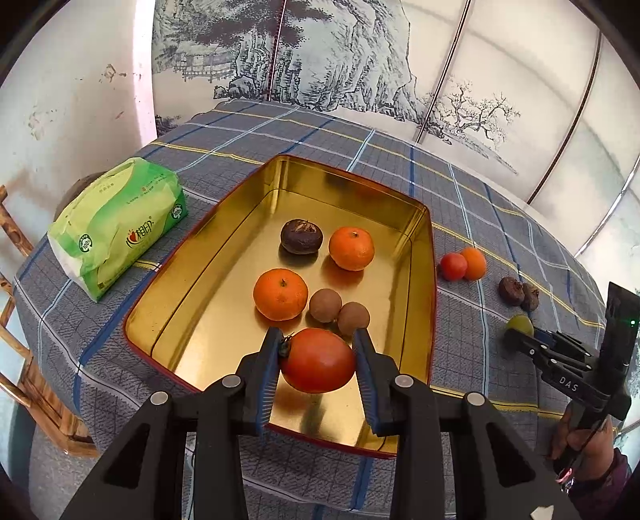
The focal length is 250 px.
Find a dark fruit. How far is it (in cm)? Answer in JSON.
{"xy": [301, 237], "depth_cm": 21.2}
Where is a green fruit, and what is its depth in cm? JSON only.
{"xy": [519, 322], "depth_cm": 19.2}
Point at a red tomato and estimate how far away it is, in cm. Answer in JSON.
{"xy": [321, 363], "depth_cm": 10.1}
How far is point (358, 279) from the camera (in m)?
0.224
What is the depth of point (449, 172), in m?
0.472
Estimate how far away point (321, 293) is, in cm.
17.9
